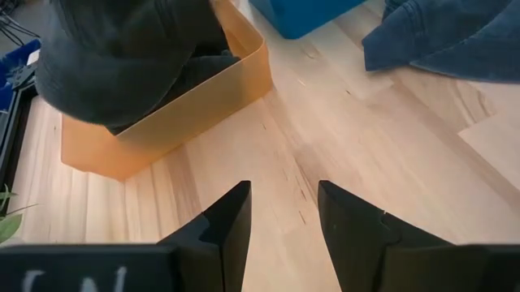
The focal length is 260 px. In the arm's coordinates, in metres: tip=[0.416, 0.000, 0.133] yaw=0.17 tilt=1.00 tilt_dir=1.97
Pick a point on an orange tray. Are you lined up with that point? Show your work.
Orange tray: pixel (109, 155)
Going straight down, the gripper lands at: (330, 262)
Error right in the picture ≈ -0.214 m
Error up in the picture ≈ 0.110 m
Picture right, in the arm's axes = (cos(yaw), sin(yaw)) = (cos(0.17), sin(0.17)) = (0.986, 0.169)
Picture up, in the arm's axes = (-sin(yaw), cos(yaw)) = (-0.169, 0.986)
Move = error right × picture right + error up × picture up = -0.214 × (0.986, 0.169) + 0.110 × (-0.169, 0.986) = (-0.230, 0.072) m
Target = tip + move = (0.416, 0.000) + (-0.230, 0.072) = (0.186, 0.072) m
Length of the move = √((-0.230)² + 0.072²) = 0.241 m
Lined up (within 0.02 m)? 0.241 ≥ 0.02, so no
